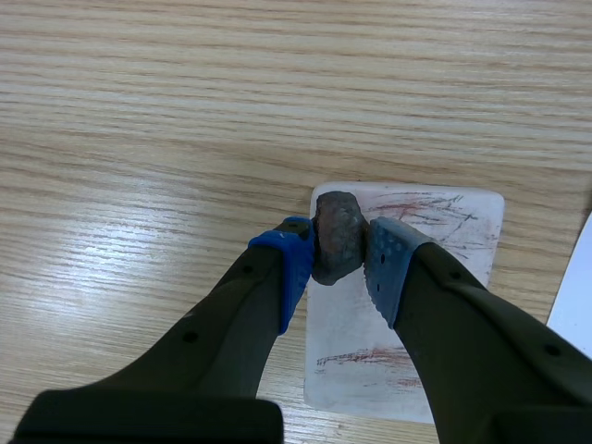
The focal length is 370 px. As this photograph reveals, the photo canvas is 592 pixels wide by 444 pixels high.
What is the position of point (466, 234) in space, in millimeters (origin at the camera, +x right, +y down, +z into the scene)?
(52, 2, 114)

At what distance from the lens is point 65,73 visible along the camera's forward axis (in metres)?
0.122

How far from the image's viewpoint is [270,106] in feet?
0.385

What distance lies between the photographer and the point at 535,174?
114 millimetres

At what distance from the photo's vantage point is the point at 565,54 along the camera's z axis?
0.101 m

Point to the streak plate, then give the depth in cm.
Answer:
(436, 231), 11.8 cm

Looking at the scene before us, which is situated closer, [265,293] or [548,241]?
[265,293]

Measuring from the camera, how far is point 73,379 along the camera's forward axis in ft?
0.588

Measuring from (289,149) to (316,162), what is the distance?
10 millimetres

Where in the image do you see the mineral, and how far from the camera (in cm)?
(338, 231), 13.3 cm

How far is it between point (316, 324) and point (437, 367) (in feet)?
0.159

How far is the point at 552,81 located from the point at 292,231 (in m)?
0.089

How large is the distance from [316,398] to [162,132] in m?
0.118

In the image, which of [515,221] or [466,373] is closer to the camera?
[466,373]

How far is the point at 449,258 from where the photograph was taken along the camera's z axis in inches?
4.07

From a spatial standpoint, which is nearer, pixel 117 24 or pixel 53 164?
pixel 117 24

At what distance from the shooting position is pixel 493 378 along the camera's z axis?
7.7 cm

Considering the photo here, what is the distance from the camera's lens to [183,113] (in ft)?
0.399

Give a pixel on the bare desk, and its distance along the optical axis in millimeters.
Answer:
[185, 110], 121 millimeters

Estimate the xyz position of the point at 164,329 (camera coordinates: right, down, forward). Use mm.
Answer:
(-59, 44, 159)
